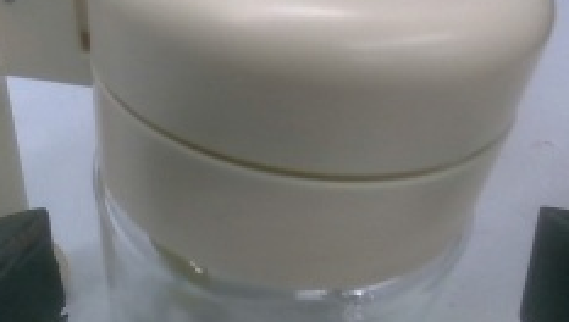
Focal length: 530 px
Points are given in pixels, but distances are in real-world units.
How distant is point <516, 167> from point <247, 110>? approx. 208 millimetres
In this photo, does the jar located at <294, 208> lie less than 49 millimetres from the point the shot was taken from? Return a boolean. false
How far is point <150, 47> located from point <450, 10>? approx. 41 millimetres
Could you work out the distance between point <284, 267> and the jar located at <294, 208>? approx. 13 millimetres
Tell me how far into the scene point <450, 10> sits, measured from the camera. approx. 76 millimetres
